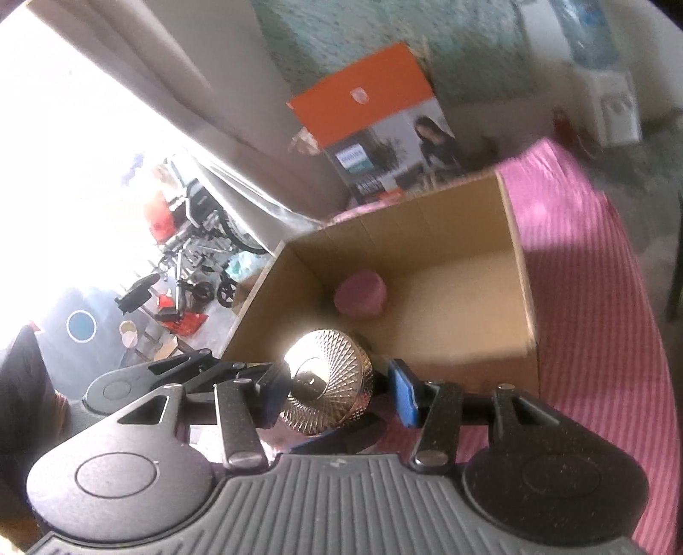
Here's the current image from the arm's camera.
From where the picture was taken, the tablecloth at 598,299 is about 23.6cm away.
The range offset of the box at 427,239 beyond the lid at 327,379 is 24.2cm.
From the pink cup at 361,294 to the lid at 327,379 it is 29.1cm.
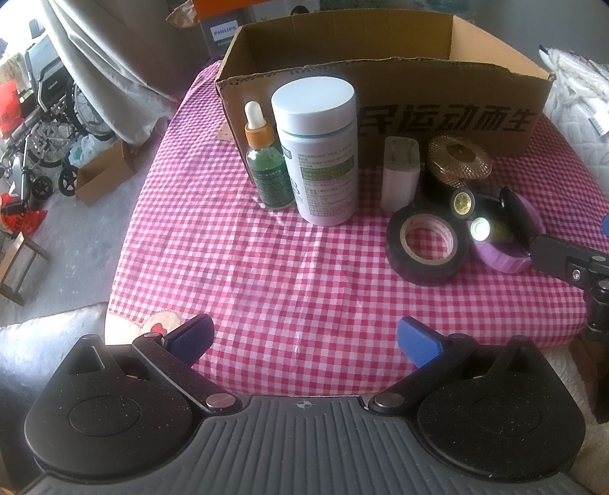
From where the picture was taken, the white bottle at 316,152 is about 16.2cm away.
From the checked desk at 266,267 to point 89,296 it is 93.8cm.
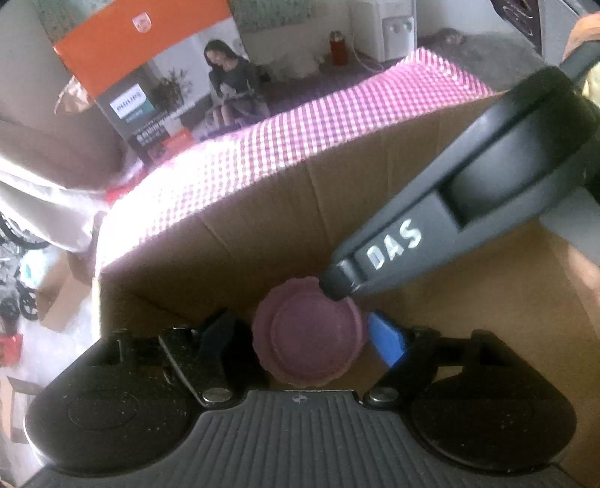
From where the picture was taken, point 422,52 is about 32.4cm away.
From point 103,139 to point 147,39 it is 70.9cm.
